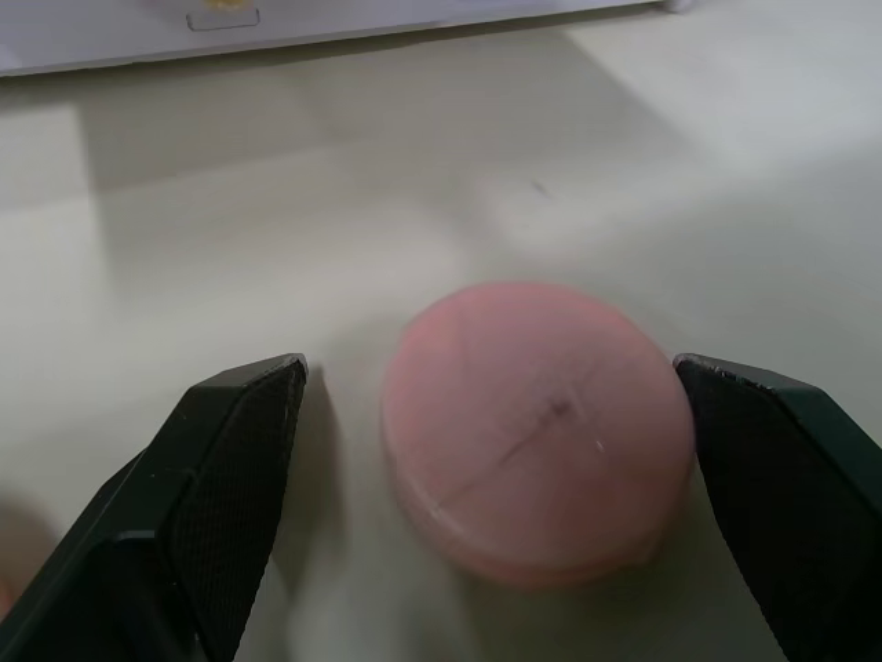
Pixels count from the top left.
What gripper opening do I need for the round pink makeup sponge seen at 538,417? 1.9 inches
